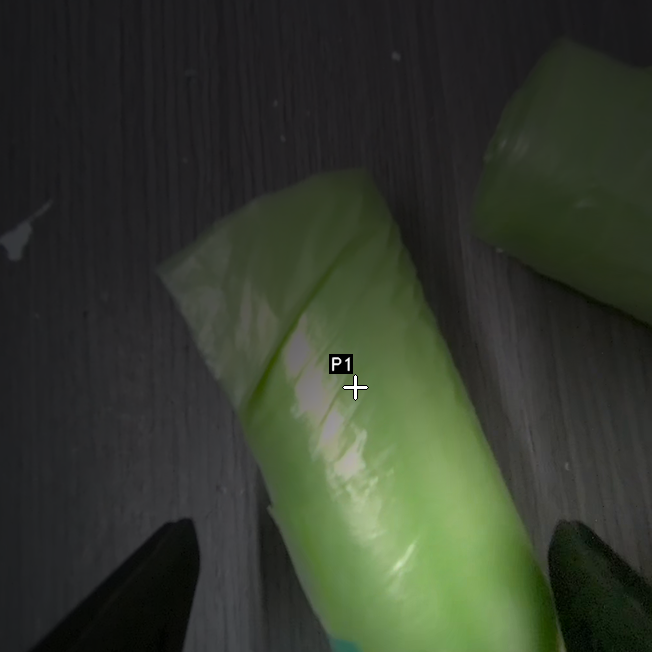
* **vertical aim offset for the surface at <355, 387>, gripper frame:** Up: 35 mm.
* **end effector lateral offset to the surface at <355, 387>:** Left: 6 mm.
